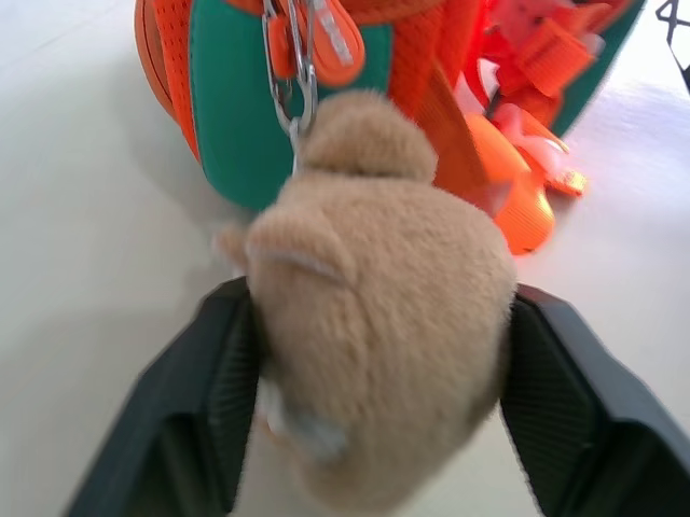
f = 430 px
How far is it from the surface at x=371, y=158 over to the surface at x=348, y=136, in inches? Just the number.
0.3
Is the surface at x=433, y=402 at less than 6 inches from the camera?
Yes.
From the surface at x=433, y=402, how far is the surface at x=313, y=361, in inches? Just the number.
0.9
